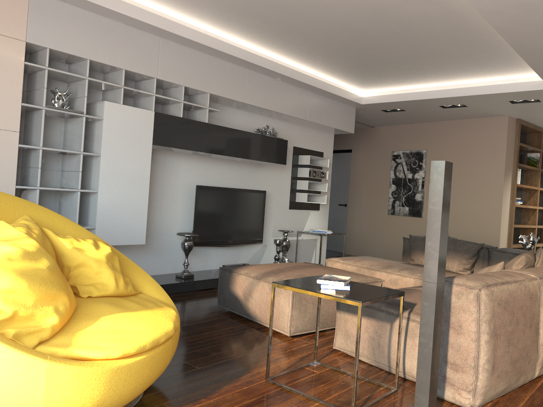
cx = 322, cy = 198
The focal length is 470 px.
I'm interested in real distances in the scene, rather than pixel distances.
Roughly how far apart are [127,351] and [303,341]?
1682 mm

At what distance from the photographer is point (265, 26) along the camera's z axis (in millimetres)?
4534

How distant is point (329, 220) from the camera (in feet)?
32.0

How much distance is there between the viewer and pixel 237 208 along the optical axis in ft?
18.8

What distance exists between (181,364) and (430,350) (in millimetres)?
1507

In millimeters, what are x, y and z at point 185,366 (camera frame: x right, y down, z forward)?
(-813, 995, 2767)

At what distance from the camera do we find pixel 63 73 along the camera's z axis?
150 inches

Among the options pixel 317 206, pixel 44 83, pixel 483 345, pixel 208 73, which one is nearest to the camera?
pixel 483 345

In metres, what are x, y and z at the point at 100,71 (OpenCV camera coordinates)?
(-2.08, -1.19, 4.36)

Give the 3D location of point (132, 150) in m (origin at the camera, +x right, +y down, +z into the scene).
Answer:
(-1.77, -0.45, 4.32)

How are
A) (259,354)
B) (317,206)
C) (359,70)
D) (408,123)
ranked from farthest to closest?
(408,123)
(317,206)
(359,70)
(259,354)

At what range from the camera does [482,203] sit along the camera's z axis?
7222mm

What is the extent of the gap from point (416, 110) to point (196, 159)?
3.47 m

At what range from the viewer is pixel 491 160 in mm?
7144

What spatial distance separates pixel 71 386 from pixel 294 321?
192 centimetres

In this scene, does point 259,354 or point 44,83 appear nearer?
point 259,354

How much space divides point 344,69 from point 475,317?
4.09m

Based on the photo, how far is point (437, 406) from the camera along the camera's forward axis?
96.9 inches

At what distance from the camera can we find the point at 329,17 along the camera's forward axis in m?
4.20

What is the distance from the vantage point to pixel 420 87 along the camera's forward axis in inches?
254

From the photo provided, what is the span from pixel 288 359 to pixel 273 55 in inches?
145

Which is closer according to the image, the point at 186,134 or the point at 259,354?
the point at 259,354
